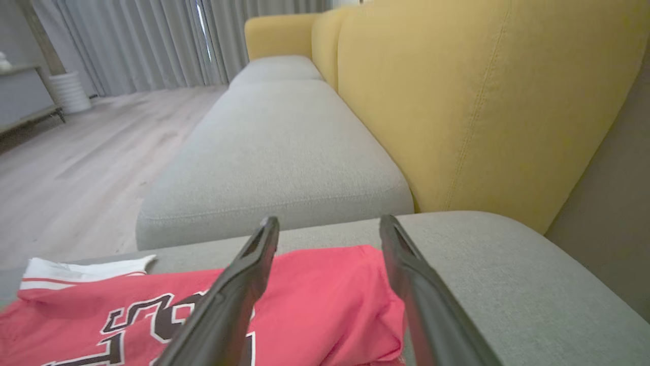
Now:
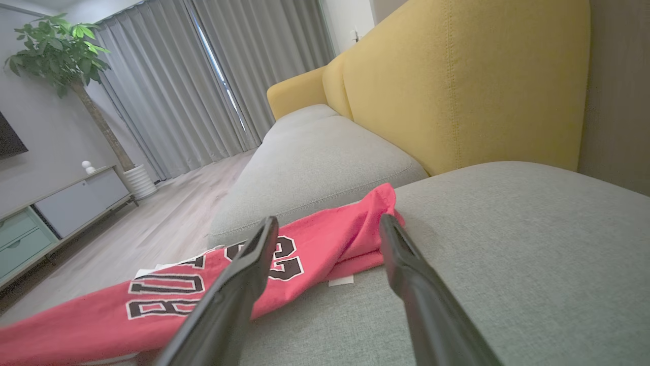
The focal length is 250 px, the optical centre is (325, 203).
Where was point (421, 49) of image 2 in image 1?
[453, 56]
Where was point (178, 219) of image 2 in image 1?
[111, 153]
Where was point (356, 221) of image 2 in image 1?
[347, 313]
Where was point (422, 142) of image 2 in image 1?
[416, 159]
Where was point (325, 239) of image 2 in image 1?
[298, 325]
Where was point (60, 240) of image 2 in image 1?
out of view
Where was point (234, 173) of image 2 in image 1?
[189, 110]
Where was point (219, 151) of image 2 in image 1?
[175, 77]
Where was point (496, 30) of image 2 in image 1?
[547, 68]
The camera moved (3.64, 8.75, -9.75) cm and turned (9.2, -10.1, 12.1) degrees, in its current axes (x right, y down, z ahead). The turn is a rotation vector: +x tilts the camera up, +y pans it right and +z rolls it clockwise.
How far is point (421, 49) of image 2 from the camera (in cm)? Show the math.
Same point in image 1: (453, 56)
Lens distortion: small
Corrected for the turn = (453, 56) rotated by (-9.2, 10.1, -12.1) degrees = (468, 67)
Shift in x = 468 − 421 = 47 px
Pixels from centre = 468 − 325 = 143 px
Depth = (focal length × move right − pixels from centre × move ahead) / shift = (250 × 3.64 − 143 × (-9.75)) / 47 = (910 − (-1394.25)) / 47 = 2304.25 / 47 = 49.0 cm
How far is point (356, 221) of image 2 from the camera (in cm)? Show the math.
Same point in image 1: (347, 313)
Lens distortion: small
Corrected for the turn = (347, 313) rotated by (-9.2, 10.1, -12.1) degrees = (427, 358)
Shift in y = 358 − 221 = 137 px
Pixels from centre = 358 − 203 = 155 px
Depth = (focal length × move down − pixels from centre × move ahead) / shift = (250 × 8.75 − 155 × (-9.75)) / 137 = (2187.5 − (-1511.25)) / 137 = 3698.75 / 137 = 27.0 cm
